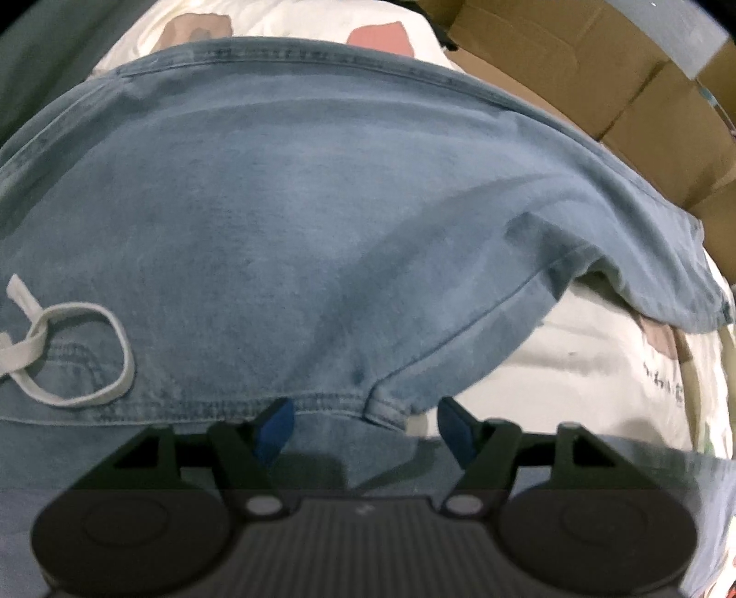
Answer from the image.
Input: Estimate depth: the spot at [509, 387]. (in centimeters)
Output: 19.5
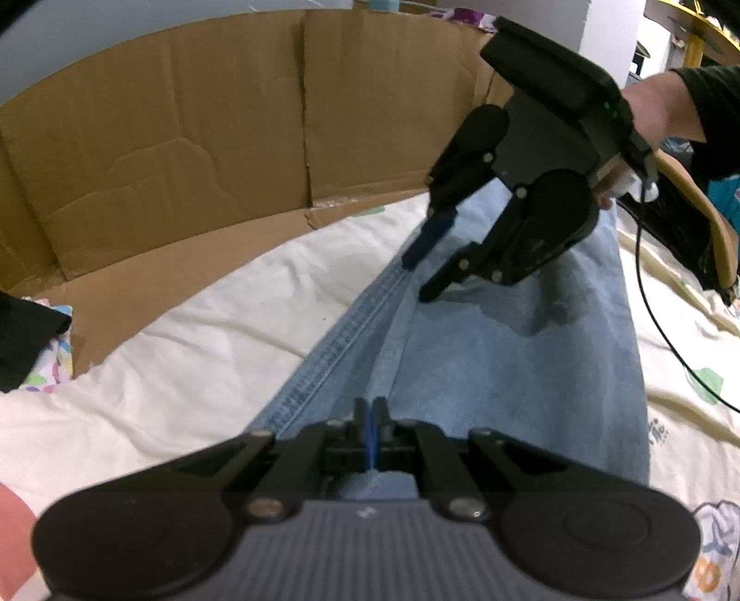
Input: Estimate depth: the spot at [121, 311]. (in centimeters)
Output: 24.2
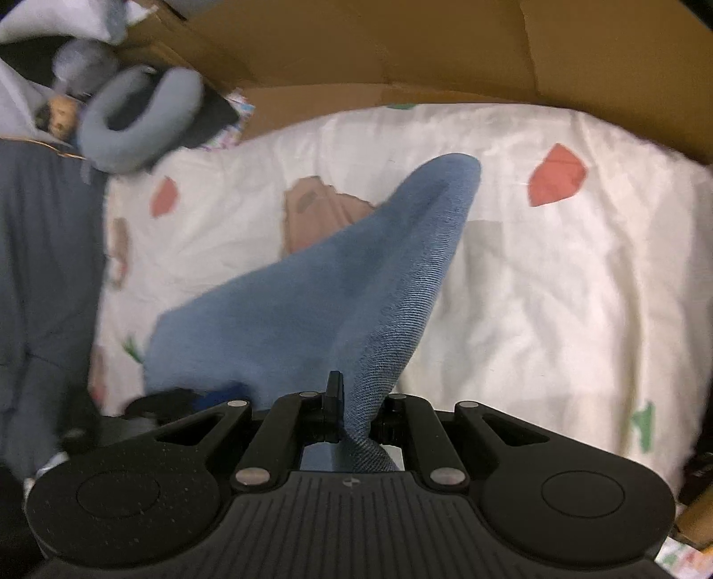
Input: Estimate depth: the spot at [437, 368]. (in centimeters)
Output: 27.2
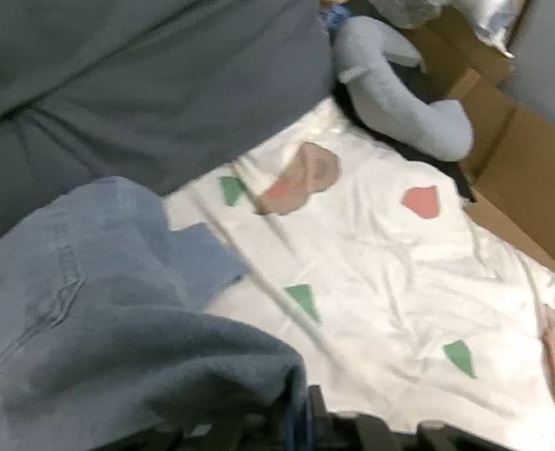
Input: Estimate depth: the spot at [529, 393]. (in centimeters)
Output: 37.4
